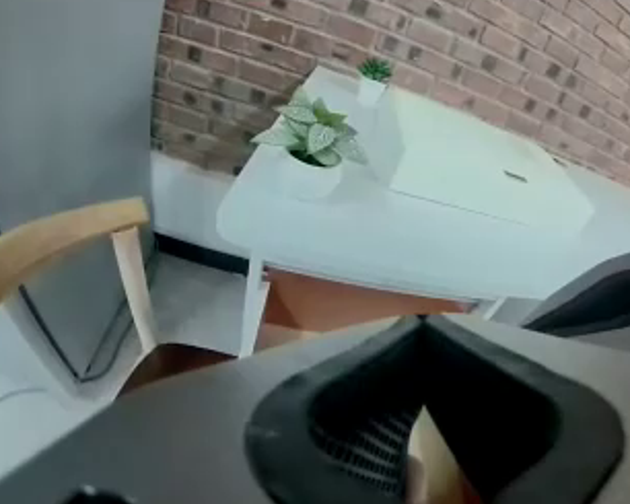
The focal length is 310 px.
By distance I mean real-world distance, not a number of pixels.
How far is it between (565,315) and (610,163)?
1.11 meters

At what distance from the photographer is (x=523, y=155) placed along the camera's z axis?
1.309 feet

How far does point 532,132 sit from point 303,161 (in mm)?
824

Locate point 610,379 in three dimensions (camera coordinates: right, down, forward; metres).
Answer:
(0.060, 0.034, 0.049)

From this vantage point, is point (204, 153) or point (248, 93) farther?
point (204, 153)

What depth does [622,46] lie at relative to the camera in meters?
0.46

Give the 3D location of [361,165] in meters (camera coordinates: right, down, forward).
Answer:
(0.054, -0.105, 0.374)

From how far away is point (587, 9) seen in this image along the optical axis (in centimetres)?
43.2

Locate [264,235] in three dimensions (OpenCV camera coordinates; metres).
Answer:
(-0.040, -0.012, 0.258)

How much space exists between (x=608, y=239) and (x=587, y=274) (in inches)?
18.43

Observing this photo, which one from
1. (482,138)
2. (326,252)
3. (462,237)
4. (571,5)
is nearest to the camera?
(326,252)

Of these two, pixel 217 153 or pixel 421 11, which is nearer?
pixel 421 11

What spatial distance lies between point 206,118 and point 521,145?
799 mm

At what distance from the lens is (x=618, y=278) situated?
12.1 centimetres

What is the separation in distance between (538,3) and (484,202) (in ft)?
2.11

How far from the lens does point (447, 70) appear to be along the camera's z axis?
64.0cm

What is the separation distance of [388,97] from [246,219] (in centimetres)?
30.0

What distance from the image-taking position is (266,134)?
0.834 feet

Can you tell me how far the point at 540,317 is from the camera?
0.14 metres

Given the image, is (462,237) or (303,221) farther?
(462,237)

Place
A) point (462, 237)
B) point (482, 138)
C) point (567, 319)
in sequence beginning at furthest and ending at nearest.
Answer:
1. point (482, 138)
2. point (462, 237)
3. point (567, 319)

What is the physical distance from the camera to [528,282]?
0.29 m

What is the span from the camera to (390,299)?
41.6cm
